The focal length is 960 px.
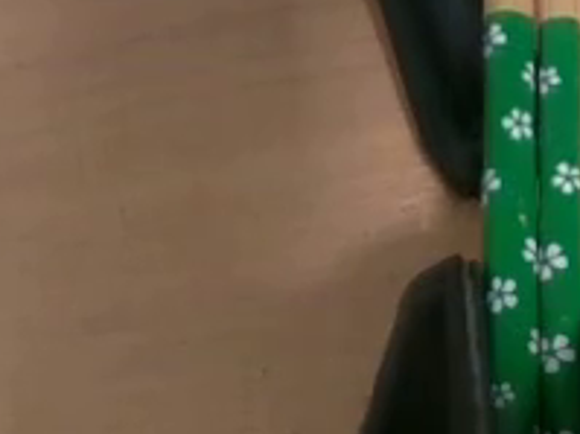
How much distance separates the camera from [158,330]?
145 millimetres

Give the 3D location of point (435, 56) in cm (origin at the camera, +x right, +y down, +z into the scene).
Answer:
(2.3, -2.5, 14.9)

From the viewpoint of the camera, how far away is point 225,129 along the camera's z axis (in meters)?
0.156

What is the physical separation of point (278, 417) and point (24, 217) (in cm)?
5.0

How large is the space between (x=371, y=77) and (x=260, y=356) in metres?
0.049

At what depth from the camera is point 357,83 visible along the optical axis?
15.7 cm

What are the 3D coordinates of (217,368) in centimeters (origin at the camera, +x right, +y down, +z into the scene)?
(-1.0, 2.2, 14.2)

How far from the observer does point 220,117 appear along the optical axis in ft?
0.516

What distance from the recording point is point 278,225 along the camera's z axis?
0.490ft

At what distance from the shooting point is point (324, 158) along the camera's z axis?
153 mm

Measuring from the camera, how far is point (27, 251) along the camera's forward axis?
152mm

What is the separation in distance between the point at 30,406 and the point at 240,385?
30mm

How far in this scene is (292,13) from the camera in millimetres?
163

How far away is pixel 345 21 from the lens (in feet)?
0.529

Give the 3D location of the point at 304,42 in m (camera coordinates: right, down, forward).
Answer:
(0.003, -0.028, 0.161)

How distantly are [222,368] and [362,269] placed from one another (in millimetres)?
25

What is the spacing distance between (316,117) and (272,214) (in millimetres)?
18
